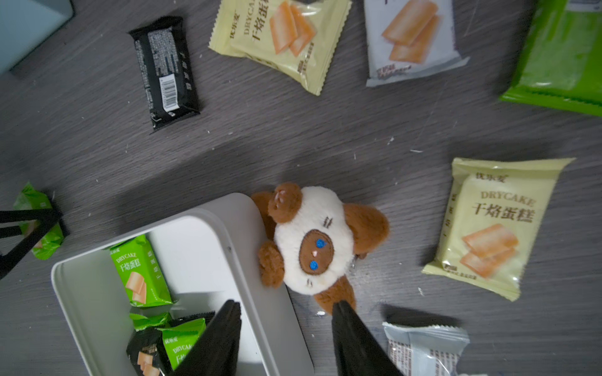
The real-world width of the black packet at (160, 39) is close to 4.2 cm.
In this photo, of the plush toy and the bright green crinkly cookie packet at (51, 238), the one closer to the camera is the plush toy.
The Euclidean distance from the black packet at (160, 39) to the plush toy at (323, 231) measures 19.1 cm.
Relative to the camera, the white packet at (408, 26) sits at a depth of 12.3 cm.
